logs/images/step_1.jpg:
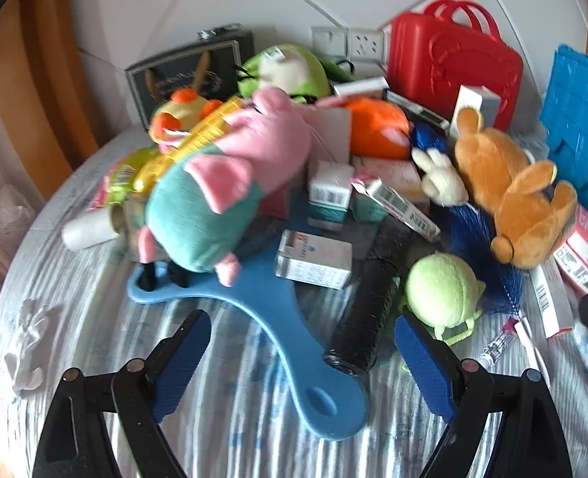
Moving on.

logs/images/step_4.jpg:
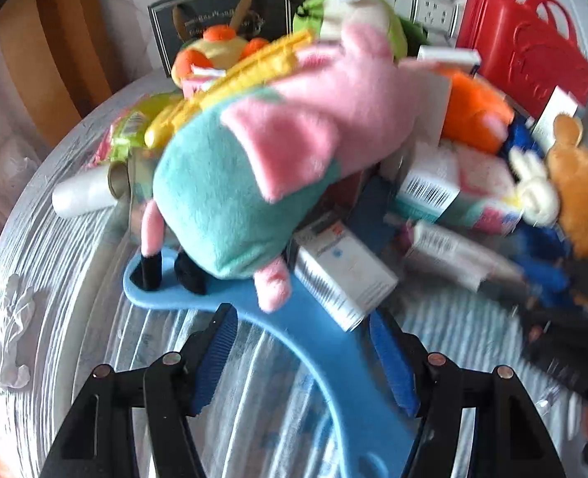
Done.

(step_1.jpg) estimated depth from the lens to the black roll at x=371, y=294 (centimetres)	18.0
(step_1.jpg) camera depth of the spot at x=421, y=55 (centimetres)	30.7
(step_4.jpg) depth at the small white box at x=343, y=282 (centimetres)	12.9
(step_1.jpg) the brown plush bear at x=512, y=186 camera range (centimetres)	17.7
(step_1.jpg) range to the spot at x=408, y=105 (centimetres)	32.7
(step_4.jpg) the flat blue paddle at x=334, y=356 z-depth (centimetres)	13.3
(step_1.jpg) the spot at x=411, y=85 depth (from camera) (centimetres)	35.9
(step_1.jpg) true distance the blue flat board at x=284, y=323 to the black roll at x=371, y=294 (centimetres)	7.1
